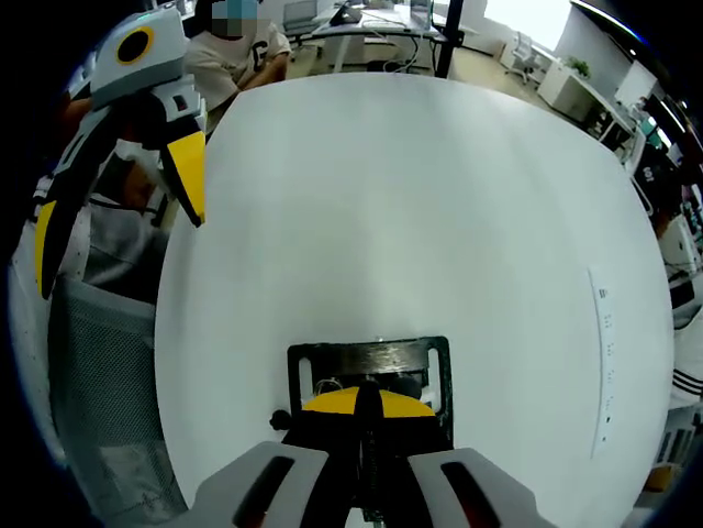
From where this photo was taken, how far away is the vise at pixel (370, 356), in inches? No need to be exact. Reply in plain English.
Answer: The vise at pixel (370, 356) sits about 6 inches away.
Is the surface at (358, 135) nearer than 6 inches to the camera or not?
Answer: no
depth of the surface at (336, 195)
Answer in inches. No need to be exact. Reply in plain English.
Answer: The camera is 9 inches from the surface at (336, 195).
